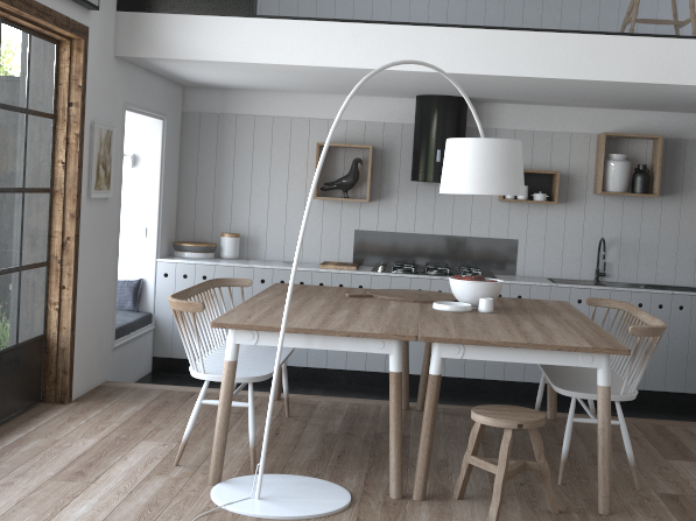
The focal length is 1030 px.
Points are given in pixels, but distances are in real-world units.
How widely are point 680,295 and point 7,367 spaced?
489 centimetres

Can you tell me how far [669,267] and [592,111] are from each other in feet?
4.65

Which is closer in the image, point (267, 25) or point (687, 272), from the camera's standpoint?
point (267, 25)

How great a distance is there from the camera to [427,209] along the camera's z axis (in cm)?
846

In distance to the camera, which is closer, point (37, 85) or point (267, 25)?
point (37, 85)

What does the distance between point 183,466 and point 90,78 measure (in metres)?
2.55

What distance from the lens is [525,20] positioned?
6.52 metres

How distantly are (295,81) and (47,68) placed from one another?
2.14 metres

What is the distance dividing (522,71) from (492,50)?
0.23 meters

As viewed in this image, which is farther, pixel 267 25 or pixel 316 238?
pixel 316 238

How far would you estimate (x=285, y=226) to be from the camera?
856 centimetres

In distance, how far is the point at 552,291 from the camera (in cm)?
786

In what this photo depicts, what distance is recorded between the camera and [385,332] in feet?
15.1

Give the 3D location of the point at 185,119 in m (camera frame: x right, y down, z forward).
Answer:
(-1.35, -1.17, 8.56)

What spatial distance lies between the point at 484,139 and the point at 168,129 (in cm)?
364

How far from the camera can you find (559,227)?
27.5 ft

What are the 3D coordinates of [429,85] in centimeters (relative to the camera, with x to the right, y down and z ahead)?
(58, -125, 734)

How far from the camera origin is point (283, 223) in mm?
8556

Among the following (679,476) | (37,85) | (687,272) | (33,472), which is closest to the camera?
(33,472)

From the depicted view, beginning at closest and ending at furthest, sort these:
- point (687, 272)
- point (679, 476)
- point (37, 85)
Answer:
point (679, 476) → point (37, 85) → point (687, 272)

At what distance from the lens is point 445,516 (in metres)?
4.44

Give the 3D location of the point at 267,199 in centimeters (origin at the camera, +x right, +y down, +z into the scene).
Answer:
(-67, -50, 855)

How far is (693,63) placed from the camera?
6385 mm
